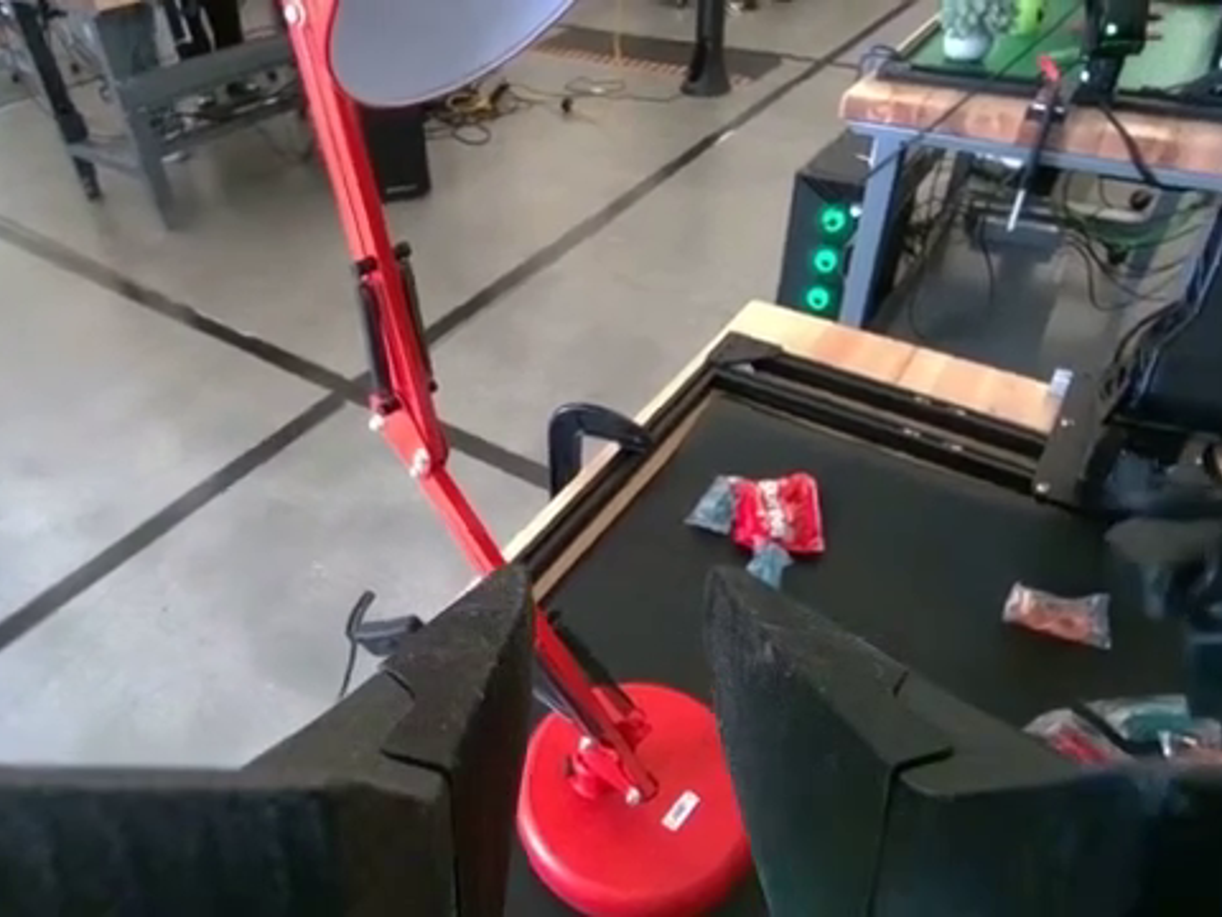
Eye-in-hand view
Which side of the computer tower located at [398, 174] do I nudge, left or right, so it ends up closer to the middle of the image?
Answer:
left
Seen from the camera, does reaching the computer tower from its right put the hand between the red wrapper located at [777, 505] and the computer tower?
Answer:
yes
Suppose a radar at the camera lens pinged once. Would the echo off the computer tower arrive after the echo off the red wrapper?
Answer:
yes
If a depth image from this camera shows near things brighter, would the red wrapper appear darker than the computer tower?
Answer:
no
